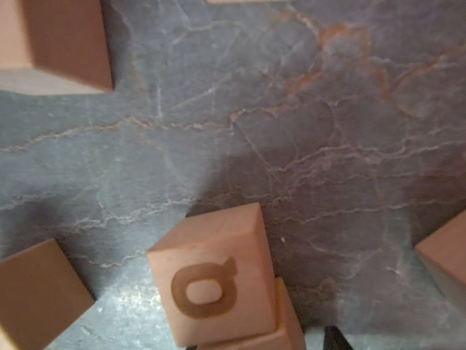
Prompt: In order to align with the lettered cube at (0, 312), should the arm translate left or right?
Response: left

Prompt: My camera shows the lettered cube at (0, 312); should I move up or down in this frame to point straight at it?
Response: up

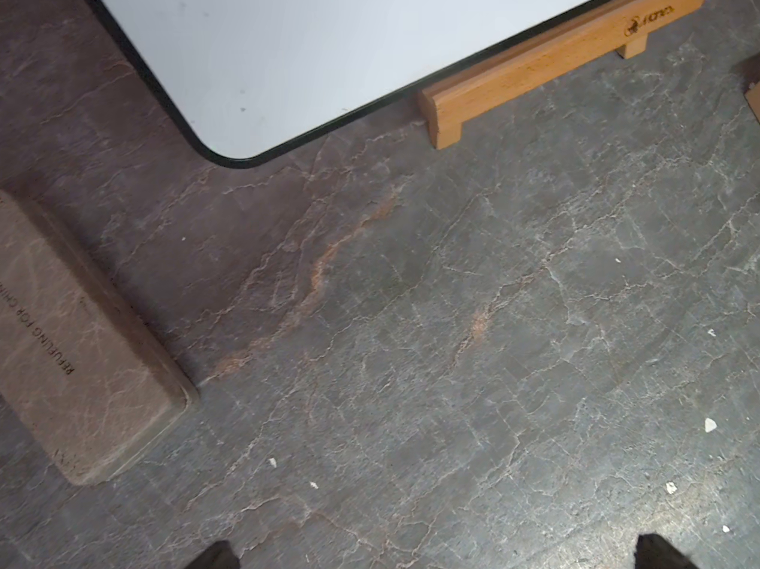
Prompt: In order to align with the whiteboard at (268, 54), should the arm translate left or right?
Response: left

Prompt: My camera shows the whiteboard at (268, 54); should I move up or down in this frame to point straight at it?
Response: up

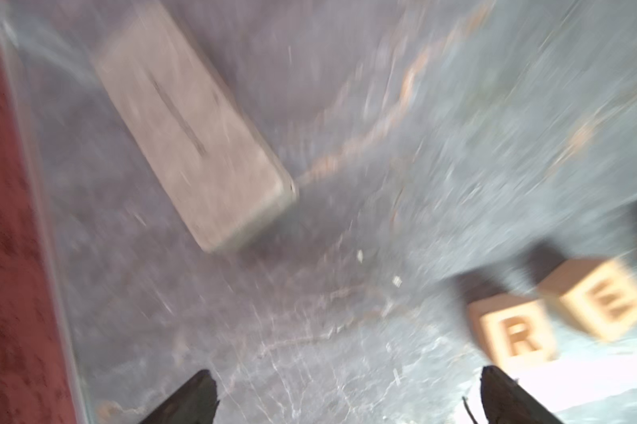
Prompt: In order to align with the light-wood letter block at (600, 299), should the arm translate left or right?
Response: right

